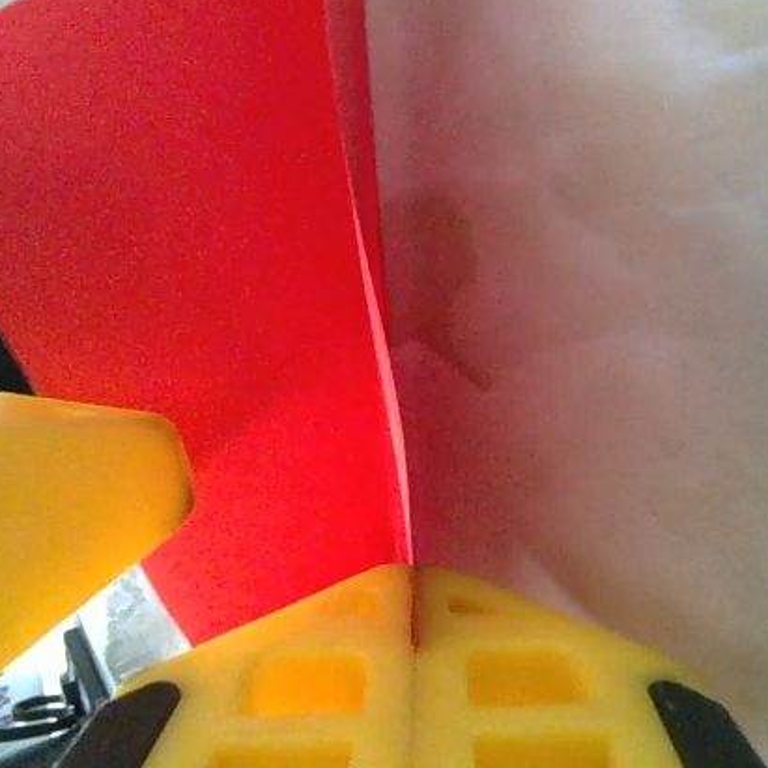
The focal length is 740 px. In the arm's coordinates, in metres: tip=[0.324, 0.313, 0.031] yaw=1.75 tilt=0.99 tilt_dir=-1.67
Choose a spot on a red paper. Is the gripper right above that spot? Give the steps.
Red paper: at (137, 150)
Spot straight below the gripper: (523, 559)
Offset right in the image ≈ -0.064 m
Offset up in the image ≈ 0.057 m
Image right, in the arm's axes = (cos(yaw), sin(yaw)) = (cos(1.75), sin(1.75)) = (-0.178, 0.984)
Image up, in the arm's axes = (-sin(yaw), cos(yaw)) = (-0.984, -0.178)
Move = offset right × image right + offset up × image up = -0.064 × (-0.178, 0.984) + 0.057 × (-0.984, -0.178) = (-0.045, -0.073) m
New position = tip + move = (0.324, 0.313) + (-0.045, -0.073) = (0.279, 0.240) m
Length of the move = √((-0.045)² + (-0.073)²) = 0.086 m
Lined up (within 0.02 m)? 0.086 ≥ 0.02, so no
